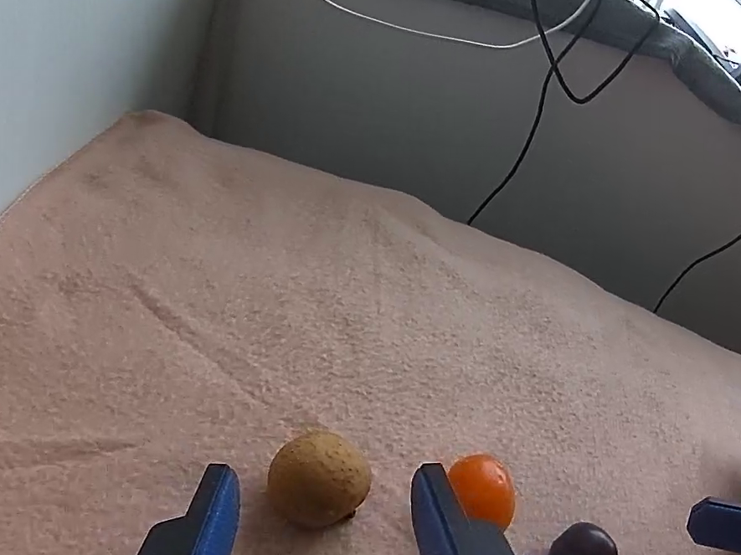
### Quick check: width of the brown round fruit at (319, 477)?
2.7 cm

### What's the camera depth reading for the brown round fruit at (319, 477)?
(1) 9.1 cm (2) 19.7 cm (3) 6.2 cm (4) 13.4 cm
4

